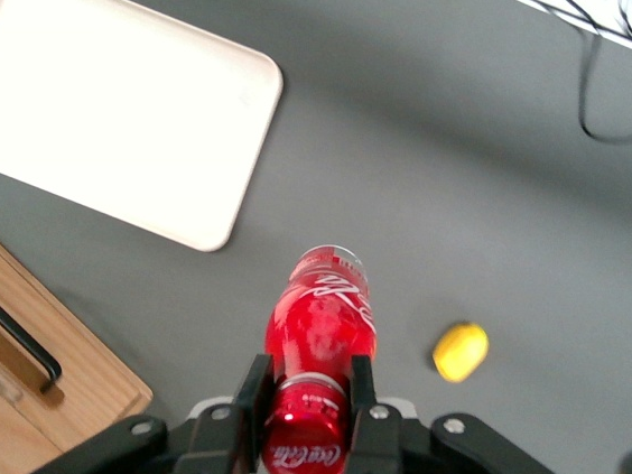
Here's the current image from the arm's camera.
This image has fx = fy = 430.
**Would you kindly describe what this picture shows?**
A black gripper holds a red Coca-Cola bottle over a grey surface, with a white tray, a wooden piece with a black handle, a small yellow object and a black cable around it.

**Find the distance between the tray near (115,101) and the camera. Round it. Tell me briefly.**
Maybe 57 cm.

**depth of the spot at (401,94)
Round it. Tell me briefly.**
Depth: 55 cm.

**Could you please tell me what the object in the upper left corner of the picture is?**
A white tray

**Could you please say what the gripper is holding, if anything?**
A red Coca-Cola bottle

